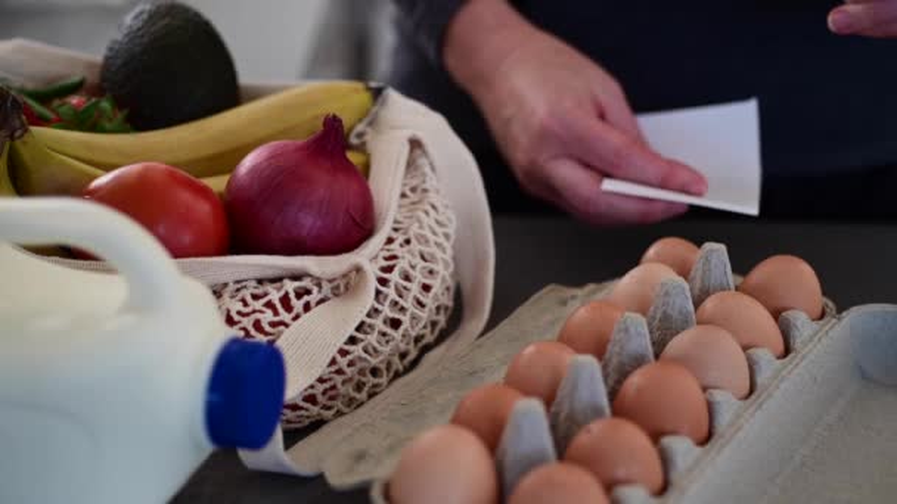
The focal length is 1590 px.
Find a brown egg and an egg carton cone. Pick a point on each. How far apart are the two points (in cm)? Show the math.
Brown egg: at (617, 454), depth ~ 67.8 cm
Egg carton cone: at (579, 400), depth ~ 70.7 cm
Offset in the image plane ~ 2.5 cm
Depth offset = 70.7 - 67.8 = 2.9 cm
Distance = sqrt(offset in the image plane**2 + depth offset**2) = sqrt(2.5**2 + 2.9**2) = 3.8 cm
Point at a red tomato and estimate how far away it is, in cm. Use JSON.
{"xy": [167, 207], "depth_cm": 81.3}
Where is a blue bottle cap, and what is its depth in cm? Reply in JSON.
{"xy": [245, 395], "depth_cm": 66.4}
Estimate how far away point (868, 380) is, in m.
0.85
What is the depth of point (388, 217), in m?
0.88
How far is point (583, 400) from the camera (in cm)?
70.6
